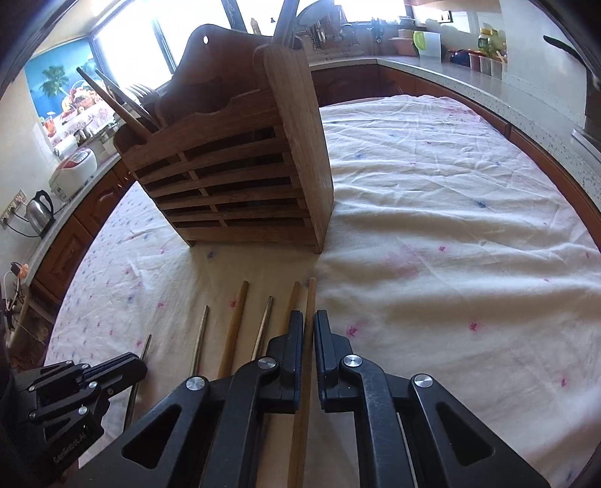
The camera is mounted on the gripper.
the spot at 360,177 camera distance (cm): 21.5
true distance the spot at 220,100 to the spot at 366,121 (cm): 25.5
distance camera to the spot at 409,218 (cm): 16.7
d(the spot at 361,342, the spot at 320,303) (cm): 3.7
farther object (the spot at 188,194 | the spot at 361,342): spot at 188,194
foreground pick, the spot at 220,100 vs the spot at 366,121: spot at 220,100
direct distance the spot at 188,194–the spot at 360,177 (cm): 15.9
